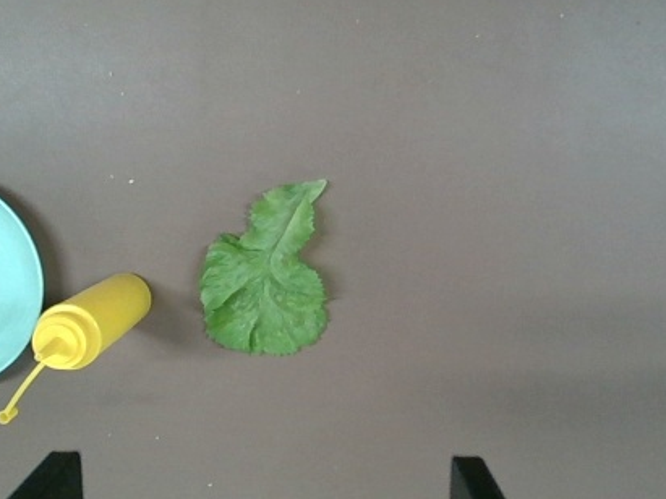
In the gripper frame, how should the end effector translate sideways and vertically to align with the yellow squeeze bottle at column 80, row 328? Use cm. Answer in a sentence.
Go 14.6cm left and 2.9cm down.
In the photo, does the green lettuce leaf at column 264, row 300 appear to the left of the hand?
yes
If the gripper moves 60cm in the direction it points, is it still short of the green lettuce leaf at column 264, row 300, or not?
no
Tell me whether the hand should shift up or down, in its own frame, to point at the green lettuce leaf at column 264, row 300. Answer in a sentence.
The gripper should go down.
